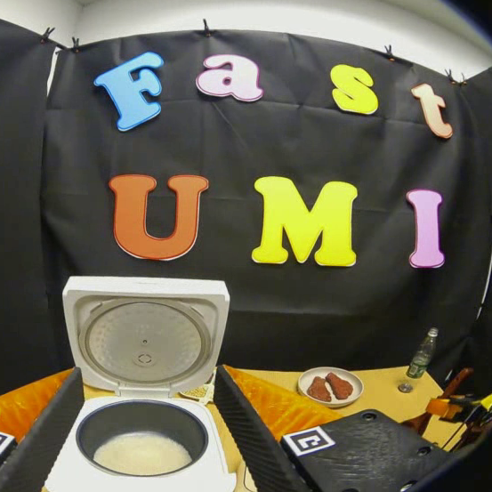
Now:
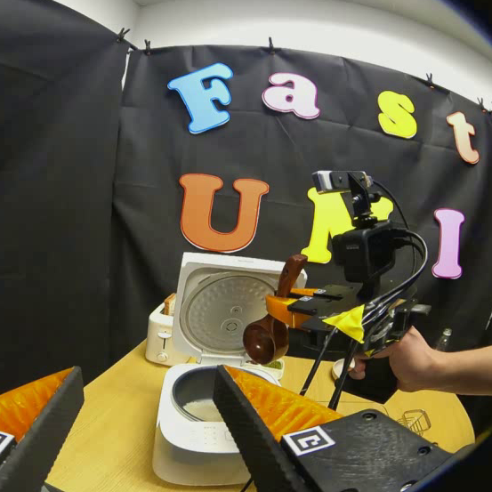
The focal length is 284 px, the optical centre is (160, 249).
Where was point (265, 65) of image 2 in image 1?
[200, 49]
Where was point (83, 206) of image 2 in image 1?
[8, 222]
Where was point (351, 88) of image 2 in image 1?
[299, 65]
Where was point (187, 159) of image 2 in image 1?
[117, 160]
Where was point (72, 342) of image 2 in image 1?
[17, 364]
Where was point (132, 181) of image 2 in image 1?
[60, 190]
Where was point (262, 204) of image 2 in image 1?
[202, 202]
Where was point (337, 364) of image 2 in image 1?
[305, 375]
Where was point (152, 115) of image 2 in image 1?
[79, 116]
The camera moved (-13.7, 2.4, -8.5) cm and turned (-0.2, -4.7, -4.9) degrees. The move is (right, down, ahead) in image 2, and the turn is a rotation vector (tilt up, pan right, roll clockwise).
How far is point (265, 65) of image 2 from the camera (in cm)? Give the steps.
In image 1: (200, 49)
Lens distortion: too large to triangulate
Depth by eye ~ 82.5 cm
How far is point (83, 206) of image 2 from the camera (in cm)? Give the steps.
In image 1: (8, 222)
Lens distortion: too large to triangulate
Depth by eye ~ 90.2 cm
